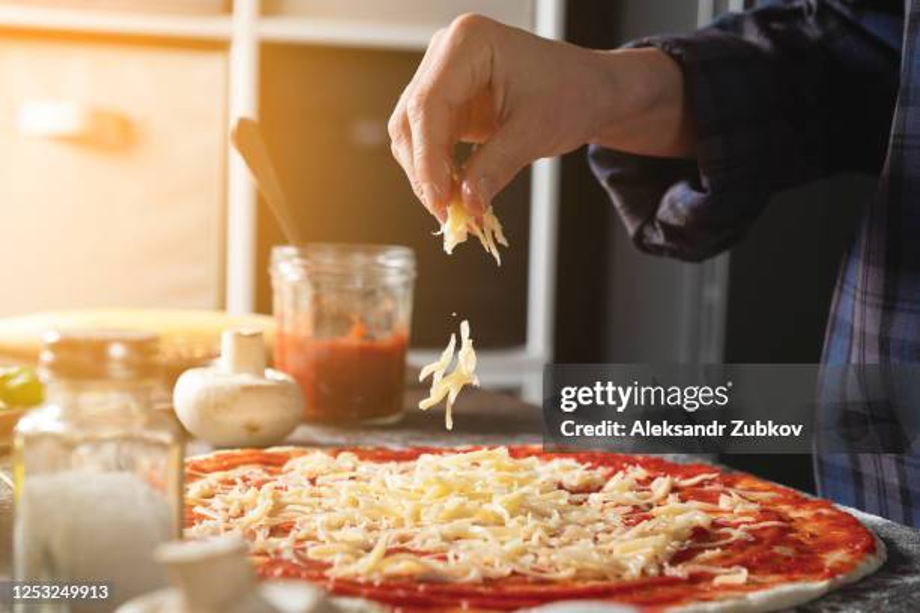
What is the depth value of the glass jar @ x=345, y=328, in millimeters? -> Approx. 1038 millimeters.
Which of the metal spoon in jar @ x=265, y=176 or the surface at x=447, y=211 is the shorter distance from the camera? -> The surface at x=447, y=211.
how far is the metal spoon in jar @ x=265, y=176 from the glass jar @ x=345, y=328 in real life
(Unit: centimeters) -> Approx. 9.0 centimeters.
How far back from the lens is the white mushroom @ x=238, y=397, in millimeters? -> Approx. 948 millimeters.
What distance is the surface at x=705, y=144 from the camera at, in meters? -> Approx. 1.021 meters.
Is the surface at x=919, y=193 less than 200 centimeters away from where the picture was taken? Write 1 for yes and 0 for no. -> 1
